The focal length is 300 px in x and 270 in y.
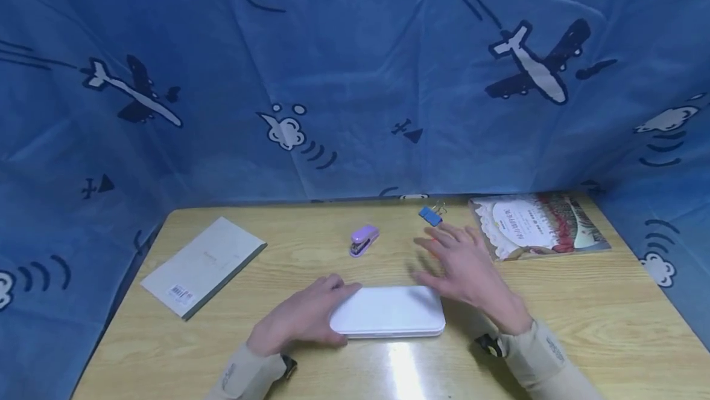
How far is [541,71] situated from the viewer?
43.3 centimetres

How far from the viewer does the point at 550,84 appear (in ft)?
1.453

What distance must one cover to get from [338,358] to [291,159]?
1.315 feet

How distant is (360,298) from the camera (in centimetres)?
50.9

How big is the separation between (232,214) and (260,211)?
2.54 inches

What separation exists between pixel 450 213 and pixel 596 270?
292 mm

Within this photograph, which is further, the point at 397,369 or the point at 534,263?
the point at 534,263

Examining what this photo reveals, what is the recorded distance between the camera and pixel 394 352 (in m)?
0.480

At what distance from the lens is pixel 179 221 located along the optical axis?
2.344 feet

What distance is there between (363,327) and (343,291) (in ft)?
0.229

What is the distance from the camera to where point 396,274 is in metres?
0.588

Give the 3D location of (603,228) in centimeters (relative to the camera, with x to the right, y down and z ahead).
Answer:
(51.4, 6.5, 61.3)

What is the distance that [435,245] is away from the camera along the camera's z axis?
0.471 metres

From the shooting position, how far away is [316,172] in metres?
0.630

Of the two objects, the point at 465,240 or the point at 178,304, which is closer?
the point at 465,240

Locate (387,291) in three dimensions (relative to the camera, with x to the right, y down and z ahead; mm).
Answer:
(57, 175, 516)

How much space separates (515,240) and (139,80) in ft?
2.394

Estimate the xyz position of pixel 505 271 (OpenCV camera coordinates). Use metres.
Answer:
(0.285, 0.150, 0.566)

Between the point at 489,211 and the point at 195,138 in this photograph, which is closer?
the point at 195,138

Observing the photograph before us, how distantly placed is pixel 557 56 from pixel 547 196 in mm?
373

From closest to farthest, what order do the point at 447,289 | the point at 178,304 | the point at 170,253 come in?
the point at 447,289 → the point at 178,304 → the point at 170,253

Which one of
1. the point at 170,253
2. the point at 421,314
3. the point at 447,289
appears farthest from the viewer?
the point at 170,253

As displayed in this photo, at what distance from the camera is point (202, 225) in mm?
699
